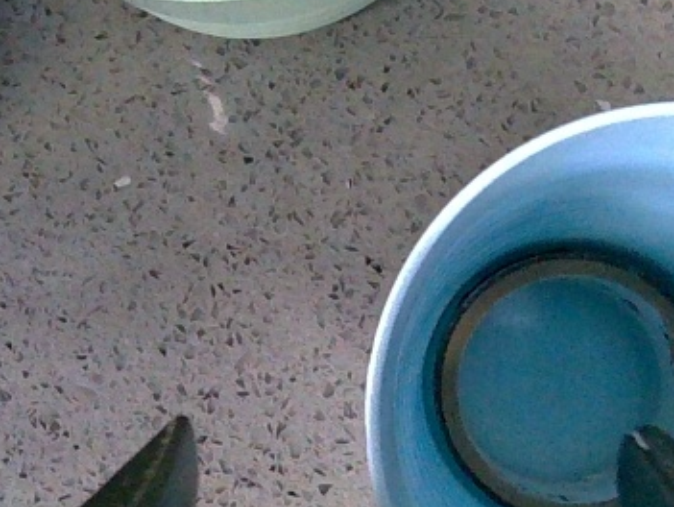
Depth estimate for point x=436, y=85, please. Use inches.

7.3in.

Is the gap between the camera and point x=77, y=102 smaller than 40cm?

Yep.

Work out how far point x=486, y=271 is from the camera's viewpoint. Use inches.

6.7in.

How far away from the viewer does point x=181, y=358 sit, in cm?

17.9cm.

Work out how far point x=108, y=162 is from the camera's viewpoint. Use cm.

18.8cm.

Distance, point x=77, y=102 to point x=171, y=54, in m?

0.026m.

